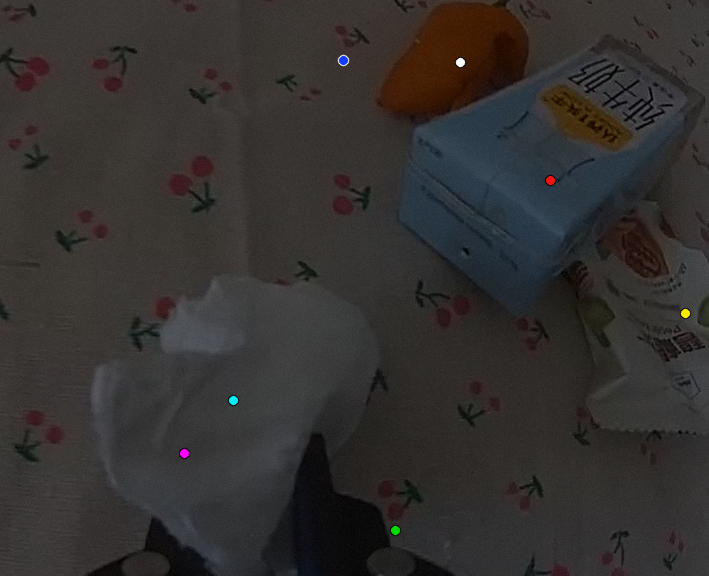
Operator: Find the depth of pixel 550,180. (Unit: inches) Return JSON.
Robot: {"answer_in": 5.4}
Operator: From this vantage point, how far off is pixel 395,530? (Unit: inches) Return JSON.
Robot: {"answer_in": 5.5}
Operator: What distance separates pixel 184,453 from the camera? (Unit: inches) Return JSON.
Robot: {"answer_in": 3.7}
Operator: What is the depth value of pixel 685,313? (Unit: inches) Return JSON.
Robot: {"answer_in": 7.5}
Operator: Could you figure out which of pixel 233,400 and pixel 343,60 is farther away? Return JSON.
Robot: {"answer": "pixel 343,60"}
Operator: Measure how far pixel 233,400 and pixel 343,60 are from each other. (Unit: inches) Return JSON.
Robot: {"answer_in": 5.0}
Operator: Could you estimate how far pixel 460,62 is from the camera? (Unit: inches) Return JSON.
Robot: {"answer_in": 6.7}
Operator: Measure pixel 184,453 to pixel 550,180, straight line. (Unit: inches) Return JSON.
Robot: {"answer_in": 4.0}
